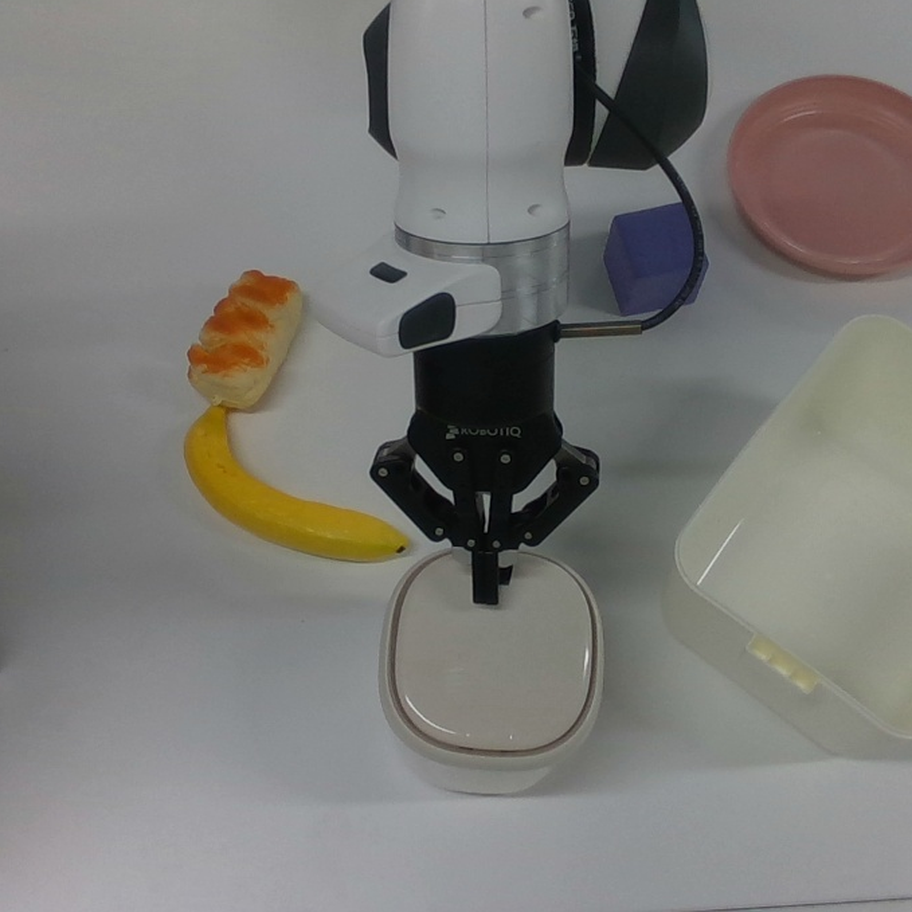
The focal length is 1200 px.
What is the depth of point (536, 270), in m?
0.574
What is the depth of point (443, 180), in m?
0.554
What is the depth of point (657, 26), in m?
0.609
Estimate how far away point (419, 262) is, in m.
0.569
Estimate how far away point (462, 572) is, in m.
0.690
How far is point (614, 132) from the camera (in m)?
0.630
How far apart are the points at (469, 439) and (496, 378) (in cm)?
5.7
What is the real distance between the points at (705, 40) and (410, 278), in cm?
21.2
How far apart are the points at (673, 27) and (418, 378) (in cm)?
22.1
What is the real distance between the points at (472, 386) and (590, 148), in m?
0.150
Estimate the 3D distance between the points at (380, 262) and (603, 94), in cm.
14.8
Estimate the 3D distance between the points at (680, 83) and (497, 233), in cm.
14.1
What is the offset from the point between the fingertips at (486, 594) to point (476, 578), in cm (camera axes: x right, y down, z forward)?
-0.6, -1.2, -1.7
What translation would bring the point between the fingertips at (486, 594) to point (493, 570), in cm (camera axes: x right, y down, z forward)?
0.3, -1.7, -2.1
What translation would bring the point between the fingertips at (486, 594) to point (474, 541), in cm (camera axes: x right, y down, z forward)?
-0.7, -3.4, -3.0
